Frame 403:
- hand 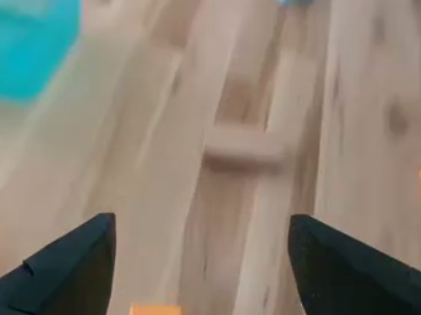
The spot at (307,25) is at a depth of 0.424 m.
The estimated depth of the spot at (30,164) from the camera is 0.293 m.
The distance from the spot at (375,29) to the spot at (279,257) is 0.278 m.
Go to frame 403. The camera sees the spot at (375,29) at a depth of 0.433 m.
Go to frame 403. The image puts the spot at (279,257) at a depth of 0.279 m.
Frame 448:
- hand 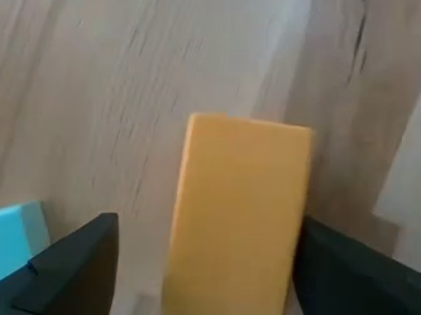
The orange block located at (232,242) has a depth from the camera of 0.094 m.
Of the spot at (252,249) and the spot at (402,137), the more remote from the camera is the spot at (402,137).
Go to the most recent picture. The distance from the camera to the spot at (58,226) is 0.119 m.
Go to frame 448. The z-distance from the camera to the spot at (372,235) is 0.123 m.
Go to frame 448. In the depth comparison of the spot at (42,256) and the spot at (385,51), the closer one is the spot at (42,256).
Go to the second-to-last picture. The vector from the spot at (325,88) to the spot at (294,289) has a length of 0.188 m.
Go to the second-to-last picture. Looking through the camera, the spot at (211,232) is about 0.282 m away.
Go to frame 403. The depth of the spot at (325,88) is 0.376 m.
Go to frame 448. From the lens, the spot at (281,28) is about 0.121 m away.
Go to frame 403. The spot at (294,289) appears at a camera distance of 0.268 m.
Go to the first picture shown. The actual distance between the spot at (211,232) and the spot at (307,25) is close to 0.252 m.
